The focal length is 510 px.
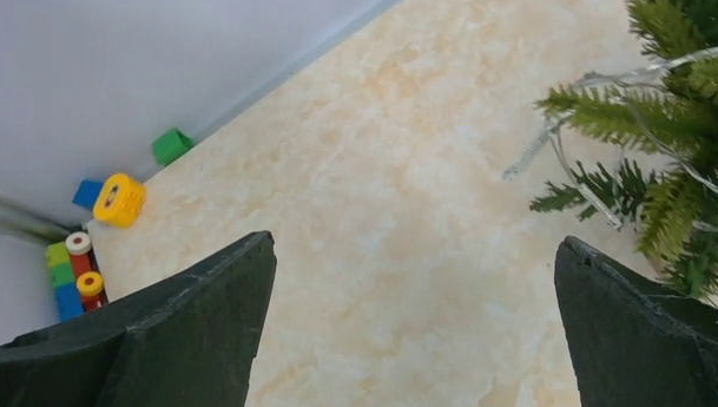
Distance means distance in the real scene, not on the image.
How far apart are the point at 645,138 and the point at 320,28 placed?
0.560 m

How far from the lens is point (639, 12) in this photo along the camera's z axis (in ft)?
0.646

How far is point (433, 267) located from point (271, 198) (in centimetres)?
21.5

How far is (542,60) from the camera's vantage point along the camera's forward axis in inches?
21.74

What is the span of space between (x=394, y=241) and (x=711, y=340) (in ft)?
1.538

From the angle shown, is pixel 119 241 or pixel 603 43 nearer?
pixel 603 43

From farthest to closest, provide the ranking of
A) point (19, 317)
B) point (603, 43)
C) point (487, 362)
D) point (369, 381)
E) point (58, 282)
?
1. point (58, 282)
2. point (19, 317)
3. point (603, 43)
4. point (369, 381)
5. point (487, 362)

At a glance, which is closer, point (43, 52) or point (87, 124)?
point (43, 52)

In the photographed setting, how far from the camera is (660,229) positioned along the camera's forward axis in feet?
0.655

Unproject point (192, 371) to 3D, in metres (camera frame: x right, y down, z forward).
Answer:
(-0.032, 0.032, 0.103)

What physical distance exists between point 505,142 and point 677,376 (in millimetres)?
480

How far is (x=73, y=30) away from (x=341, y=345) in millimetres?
421

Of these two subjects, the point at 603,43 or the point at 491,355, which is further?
the point at 603,43

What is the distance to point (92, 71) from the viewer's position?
58.4cm

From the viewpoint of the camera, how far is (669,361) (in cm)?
7.8

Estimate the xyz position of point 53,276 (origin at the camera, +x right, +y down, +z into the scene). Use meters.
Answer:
(-0.372, 0.089, 0.665)

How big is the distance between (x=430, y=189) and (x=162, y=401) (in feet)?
1.540

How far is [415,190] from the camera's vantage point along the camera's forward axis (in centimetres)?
55.0

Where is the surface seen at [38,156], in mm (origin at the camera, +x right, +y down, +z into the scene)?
(-374, -56, 631)

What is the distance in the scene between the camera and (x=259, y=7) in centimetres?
62.2

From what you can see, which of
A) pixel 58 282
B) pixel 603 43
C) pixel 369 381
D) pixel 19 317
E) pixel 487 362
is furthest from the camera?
pixel 58 282

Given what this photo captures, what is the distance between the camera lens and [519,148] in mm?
525

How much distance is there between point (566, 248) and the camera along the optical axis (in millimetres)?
135
